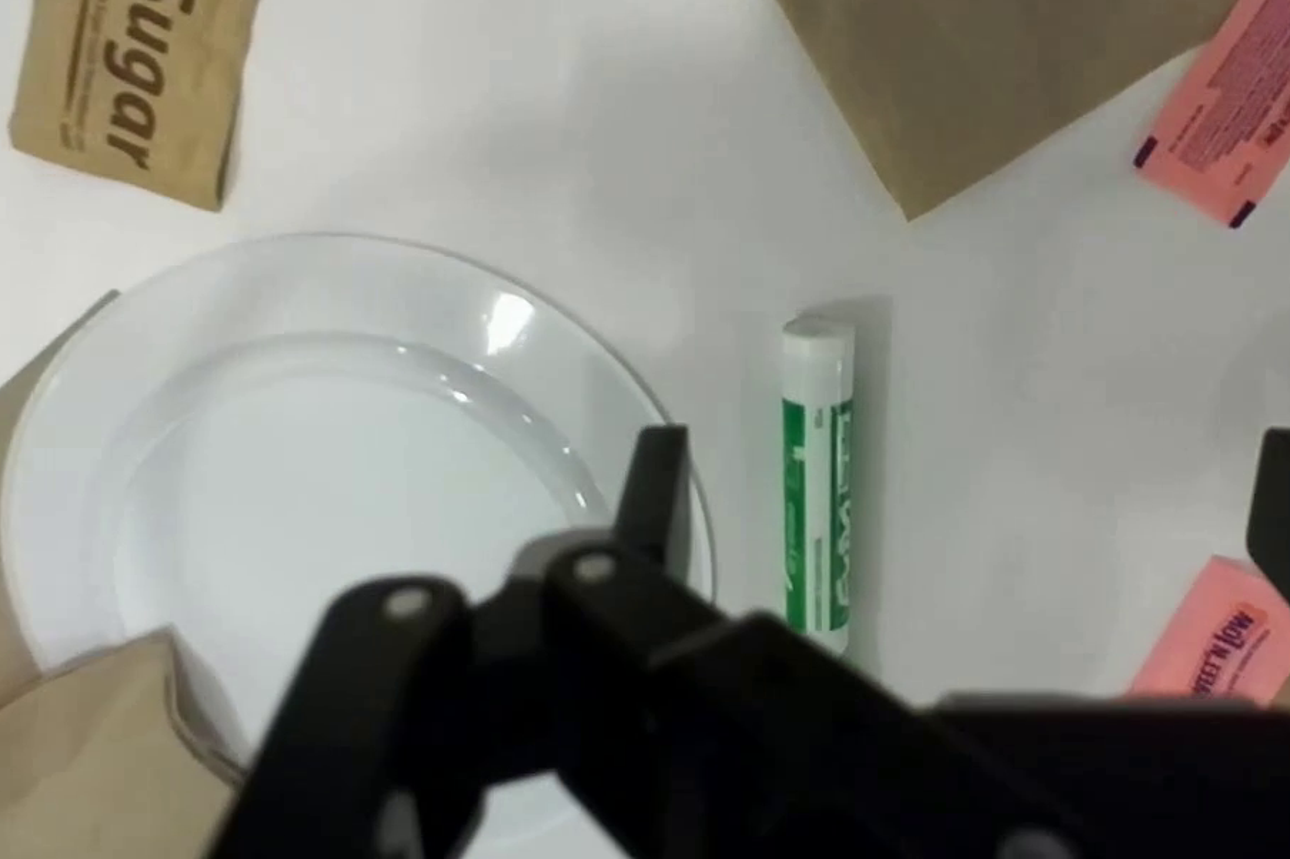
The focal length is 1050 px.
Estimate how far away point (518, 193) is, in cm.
25.6
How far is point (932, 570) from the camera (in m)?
0.291
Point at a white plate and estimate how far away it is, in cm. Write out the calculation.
Position in the image: (328, 414)
Endpoints: (23, 630), (537, 298)
Size in the image = sqrt((537 - 23)^2 + (630 - 298)^2) = 612 px
True size ≈ 16.8 cm
Depth = focal length * true size / size in the image = 1050 * 16.8 / 612 = 28.8 cm
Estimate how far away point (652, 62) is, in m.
0.248
